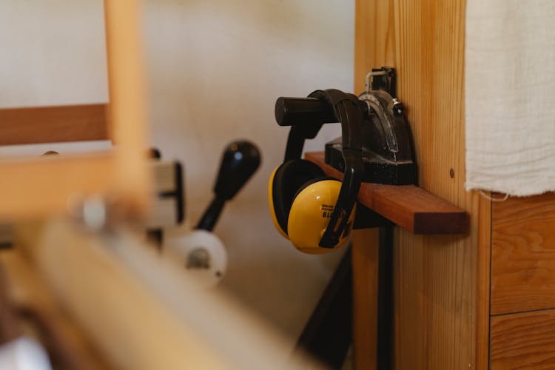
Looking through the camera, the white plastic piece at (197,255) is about 1254 millimeters away.
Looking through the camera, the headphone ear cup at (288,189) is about 1185 millimeters away.
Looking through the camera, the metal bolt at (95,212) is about 709 millimeters away.
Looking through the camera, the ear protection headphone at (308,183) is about 1142 millimeters away.
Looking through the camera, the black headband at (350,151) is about 1115 millimeters away.
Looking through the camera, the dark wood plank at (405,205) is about 1083 millimeters away.
